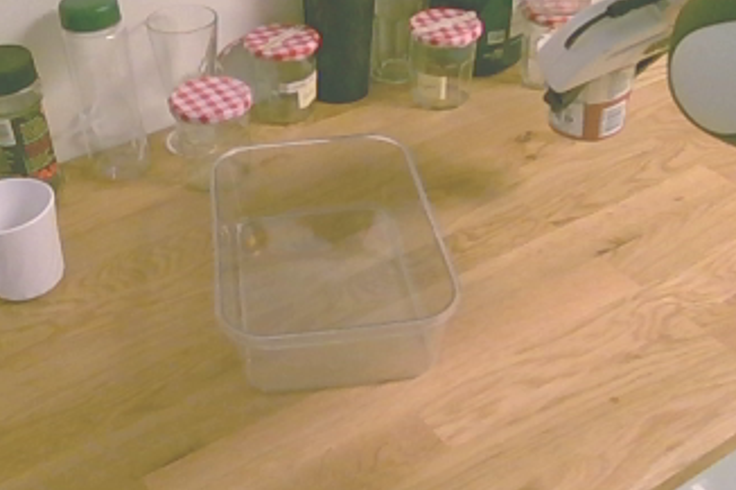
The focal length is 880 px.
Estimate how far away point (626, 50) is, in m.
0.657
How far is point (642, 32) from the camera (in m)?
0.628
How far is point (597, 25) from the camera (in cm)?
61.4
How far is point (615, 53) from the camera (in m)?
0.655
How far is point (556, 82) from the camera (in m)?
0.661
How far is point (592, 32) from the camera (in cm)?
62.1
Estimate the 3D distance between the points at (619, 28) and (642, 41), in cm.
5.2
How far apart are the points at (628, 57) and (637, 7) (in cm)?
7.0
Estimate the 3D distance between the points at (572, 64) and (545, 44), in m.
0.029
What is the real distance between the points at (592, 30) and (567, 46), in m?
0.020
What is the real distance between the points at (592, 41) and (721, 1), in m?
0.141
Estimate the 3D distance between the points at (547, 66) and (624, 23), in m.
0.063
